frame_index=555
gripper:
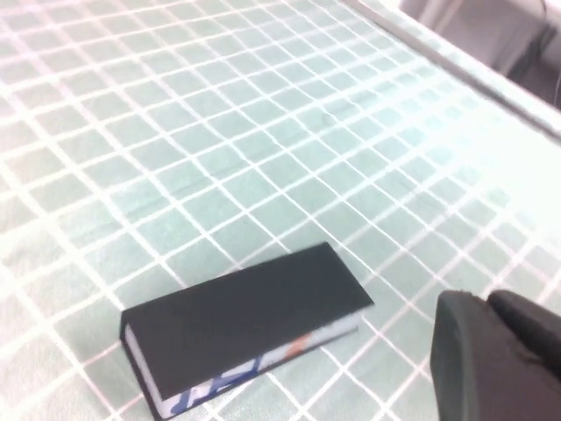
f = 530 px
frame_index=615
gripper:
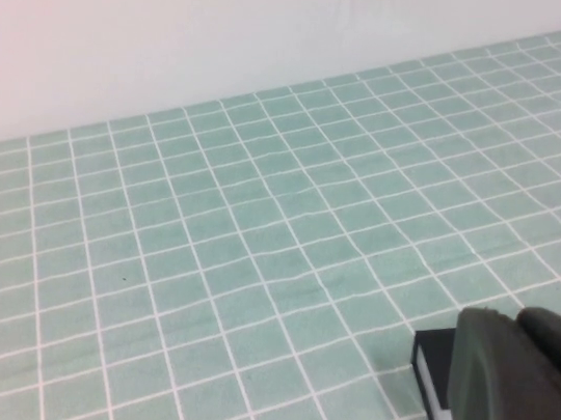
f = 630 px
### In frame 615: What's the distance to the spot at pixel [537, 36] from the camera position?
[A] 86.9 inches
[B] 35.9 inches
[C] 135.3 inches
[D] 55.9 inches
[B]

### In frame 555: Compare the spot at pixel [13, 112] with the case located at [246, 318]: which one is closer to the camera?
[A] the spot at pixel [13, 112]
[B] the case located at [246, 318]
[B]

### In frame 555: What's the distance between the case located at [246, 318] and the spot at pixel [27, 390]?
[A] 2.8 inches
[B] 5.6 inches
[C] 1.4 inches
[B]

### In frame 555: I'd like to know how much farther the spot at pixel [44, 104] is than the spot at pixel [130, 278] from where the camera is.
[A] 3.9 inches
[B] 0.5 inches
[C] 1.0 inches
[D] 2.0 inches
[A]

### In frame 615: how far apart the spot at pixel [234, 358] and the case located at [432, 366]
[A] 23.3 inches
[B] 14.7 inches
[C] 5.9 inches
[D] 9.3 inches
[C]

